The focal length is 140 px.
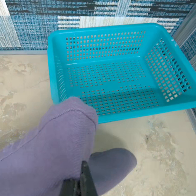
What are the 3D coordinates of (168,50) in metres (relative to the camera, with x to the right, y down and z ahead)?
(0.203, -0.131, 0.438)

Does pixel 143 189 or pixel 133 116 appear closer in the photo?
pixel 133 116

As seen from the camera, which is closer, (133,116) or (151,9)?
(133,116)

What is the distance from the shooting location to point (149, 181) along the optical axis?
35.6 centimetres

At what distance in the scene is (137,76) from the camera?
0.485m

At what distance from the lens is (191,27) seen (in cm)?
49.3

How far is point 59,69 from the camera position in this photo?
0.384 metres

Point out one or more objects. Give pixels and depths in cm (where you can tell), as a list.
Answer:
- turquoise plastic basket (51, 66): 32.0 cm
- leg cloth (31, 163)

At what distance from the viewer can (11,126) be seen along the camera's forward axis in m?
0.342

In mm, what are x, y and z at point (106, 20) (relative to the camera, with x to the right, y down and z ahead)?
(25, -235, 451)

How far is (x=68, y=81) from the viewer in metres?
0.429

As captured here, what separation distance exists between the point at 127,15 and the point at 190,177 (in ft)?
1.465

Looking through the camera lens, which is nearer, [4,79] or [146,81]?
[4,79]

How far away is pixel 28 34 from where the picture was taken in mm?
439

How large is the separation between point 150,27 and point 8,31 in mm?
457

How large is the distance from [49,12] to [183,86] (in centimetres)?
42.8

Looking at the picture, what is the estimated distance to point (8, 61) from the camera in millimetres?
426

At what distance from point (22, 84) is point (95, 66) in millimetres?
243
